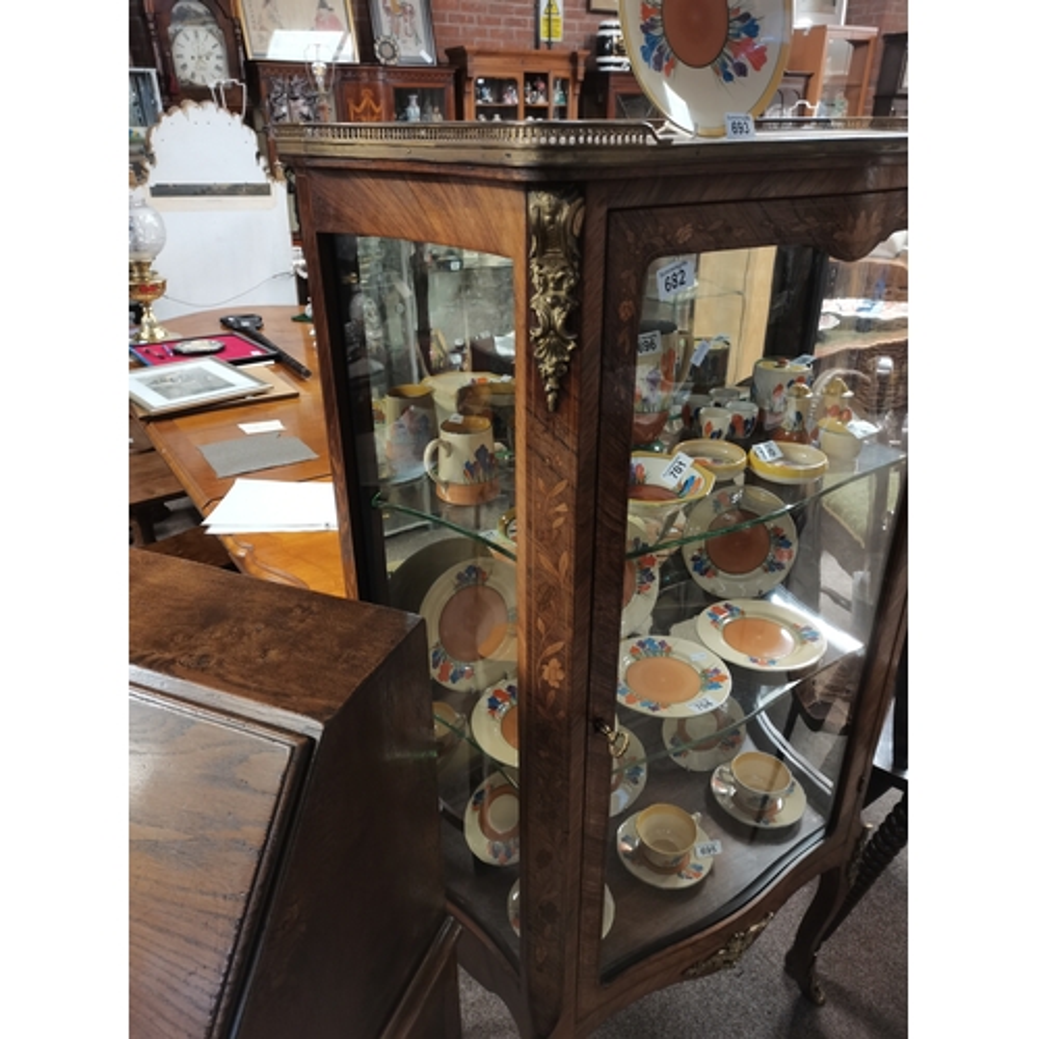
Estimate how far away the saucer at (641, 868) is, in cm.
104.6
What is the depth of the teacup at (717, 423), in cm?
88.9
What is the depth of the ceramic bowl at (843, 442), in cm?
95.8
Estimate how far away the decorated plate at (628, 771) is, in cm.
97.0
